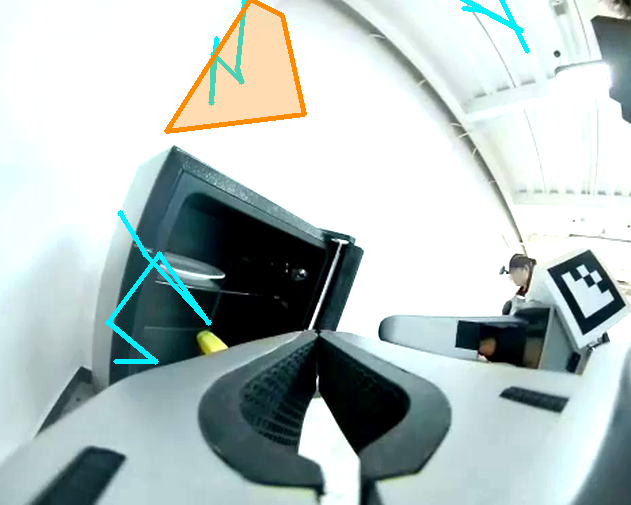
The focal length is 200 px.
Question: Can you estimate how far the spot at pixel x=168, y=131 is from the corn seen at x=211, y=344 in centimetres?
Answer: About 83.7 centimetres.

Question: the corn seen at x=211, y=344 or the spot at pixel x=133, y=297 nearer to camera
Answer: The spot at pixel x=133, y=297.

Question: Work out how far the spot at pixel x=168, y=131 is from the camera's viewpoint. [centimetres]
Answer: About 65.9 centimetres.

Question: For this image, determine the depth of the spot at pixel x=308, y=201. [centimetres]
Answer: About 104.5 centimetres.

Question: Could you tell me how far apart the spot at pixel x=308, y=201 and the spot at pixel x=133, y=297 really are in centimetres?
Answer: About 94.0 centimetres.

